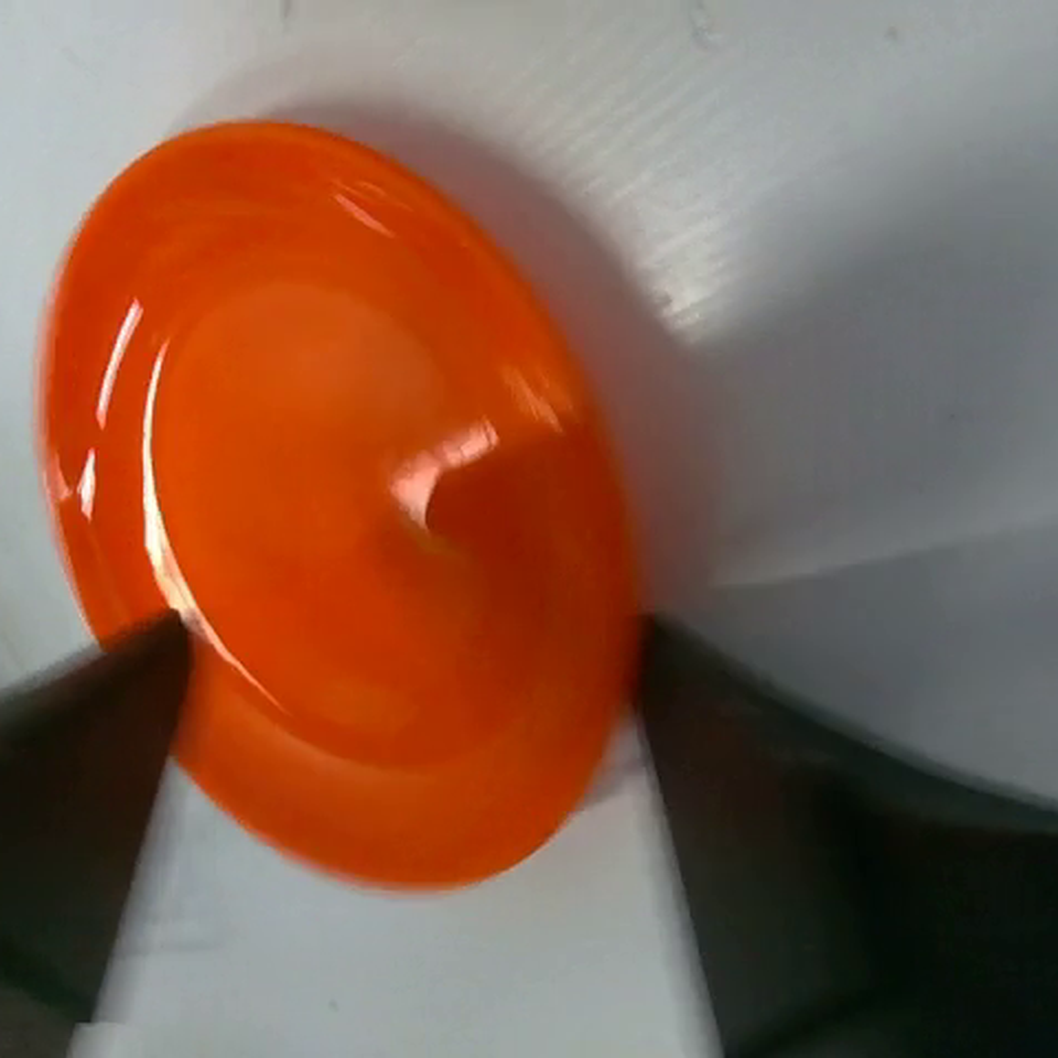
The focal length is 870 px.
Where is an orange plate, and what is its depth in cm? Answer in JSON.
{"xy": [320, 419], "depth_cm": 16.9}
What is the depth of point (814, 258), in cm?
11.5
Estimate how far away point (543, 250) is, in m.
0.137
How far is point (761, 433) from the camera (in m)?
0.126
